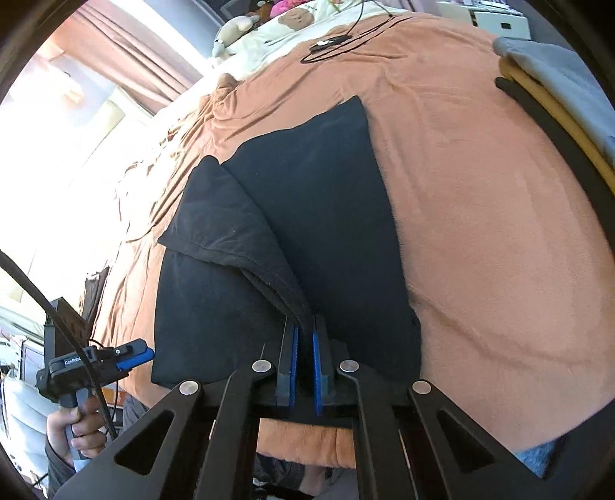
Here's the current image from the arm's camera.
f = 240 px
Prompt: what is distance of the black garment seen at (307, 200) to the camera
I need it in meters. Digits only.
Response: 0.228

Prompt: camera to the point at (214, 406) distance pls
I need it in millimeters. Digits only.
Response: 64

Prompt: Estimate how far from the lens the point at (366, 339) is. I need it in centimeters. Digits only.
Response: 15.1

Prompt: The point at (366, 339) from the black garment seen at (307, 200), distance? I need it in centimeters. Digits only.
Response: 13.9

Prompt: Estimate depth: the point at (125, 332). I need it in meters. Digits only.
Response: 0.377

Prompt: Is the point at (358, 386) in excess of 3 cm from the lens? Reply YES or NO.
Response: YES

